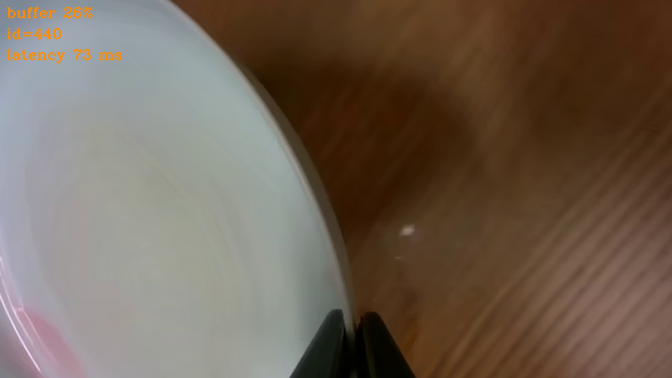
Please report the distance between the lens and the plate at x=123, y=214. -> 0.117 metres
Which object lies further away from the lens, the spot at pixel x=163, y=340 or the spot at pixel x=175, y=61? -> the spot at pixel x=163, y=340
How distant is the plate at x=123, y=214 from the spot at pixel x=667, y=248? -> 0.264 metres
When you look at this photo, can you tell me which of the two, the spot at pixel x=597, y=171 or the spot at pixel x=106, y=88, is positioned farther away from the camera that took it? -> the spot at pixel x=597, y=171
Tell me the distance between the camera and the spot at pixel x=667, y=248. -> 0.211 metres
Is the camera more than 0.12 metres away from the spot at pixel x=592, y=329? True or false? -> true
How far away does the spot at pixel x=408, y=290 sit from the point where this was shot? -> 0.257 metres
